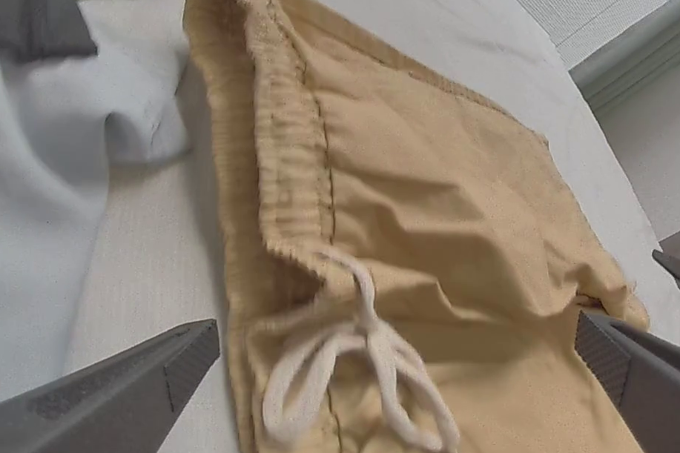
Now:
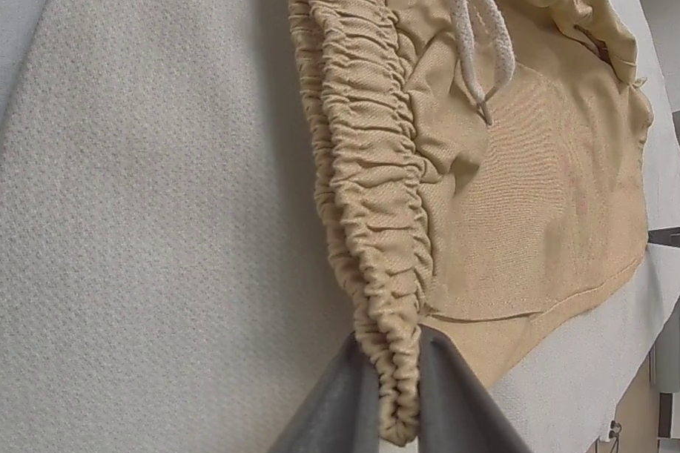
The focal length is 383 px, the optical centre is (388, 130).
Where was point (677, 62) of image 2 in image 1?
[663, 186]
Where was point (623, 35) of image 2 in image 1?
[613, 288]
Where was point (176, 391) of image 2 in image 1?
out of view
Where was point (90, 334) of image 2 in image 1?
out of view
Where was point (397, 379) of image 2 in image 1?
out of view
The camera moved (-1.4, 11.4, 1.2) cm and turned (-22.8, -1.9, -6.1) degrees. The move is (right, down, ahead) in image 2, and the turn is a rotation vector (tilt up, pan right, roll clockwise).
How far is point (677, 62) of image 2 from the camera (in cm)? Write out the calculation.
Same point in image 1: (663, 186)
Lens distortion: too large to triangulate
Estimated depth ~ 160.2 cm
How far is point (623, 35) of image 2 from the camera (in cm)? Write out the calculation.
Same point in image 1: (613, 288)
Lens distortion: too large to triangulate
Estimated depth ~ 28.9 cm
